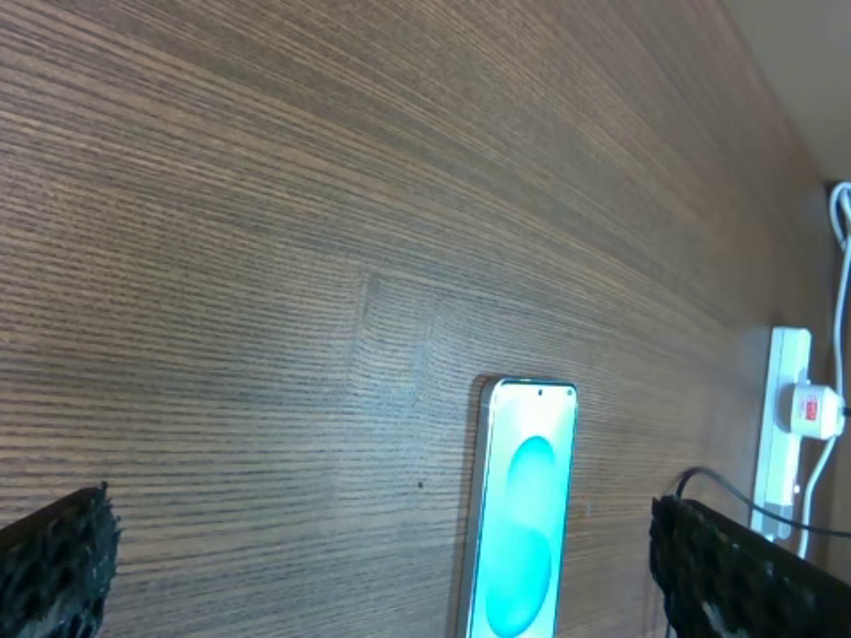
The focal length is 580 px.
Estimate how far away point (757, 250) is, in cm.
52.7
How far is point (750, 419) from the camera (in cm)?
53.0
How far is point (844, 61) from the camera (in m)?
0.486
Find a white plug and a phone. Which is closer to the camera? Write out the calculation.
White plug: pixel (816, 422), depth ≈ 51.8 cm
Phone: pixel (529, 406), depth ≈ 26.4 cm
Comparison: 26.4 < 51.8
Answer: phone
